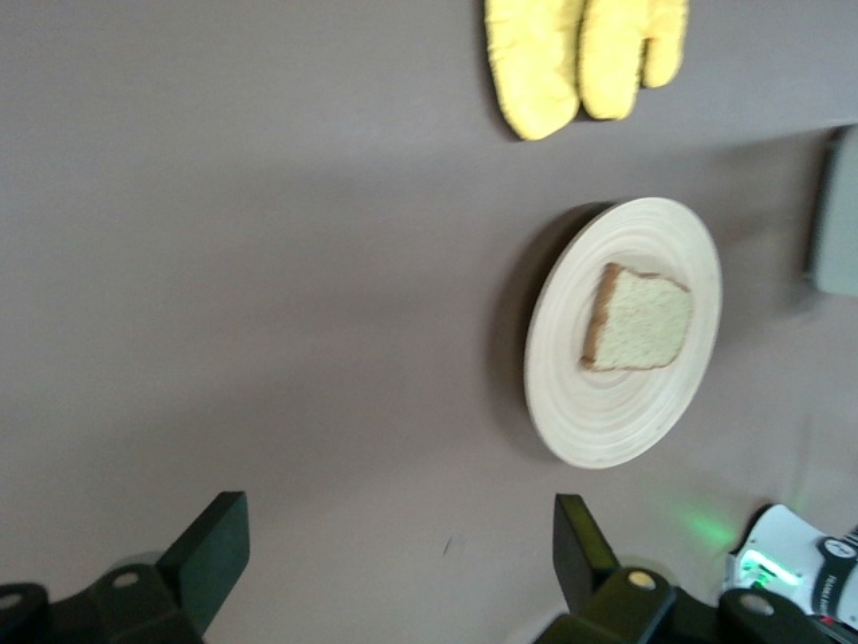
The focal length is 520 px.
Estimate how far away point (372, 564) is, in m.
0.500
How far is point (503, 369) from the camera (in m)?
0.531
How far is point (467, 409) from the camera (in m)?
0.518
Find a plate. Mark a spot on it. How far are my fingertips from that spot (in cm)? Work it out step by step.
Where the fingertips would meet: pixel (400, 524), depth ≈ 16.4 cm
Plate: pixel (597, 421), depth ≈ 58.7 cm
Ahead = object depth - fingertip depth = 58.7 - 16.4 = 42.3 cm
Right of the fingertips ≈ 19.6 cm
Down from the fingertips ≈ 4.4 cm
Total distance = √(ahead² + right² + down²) = √(42.3² + 19.6² + 4.4²) = 46.8 cm
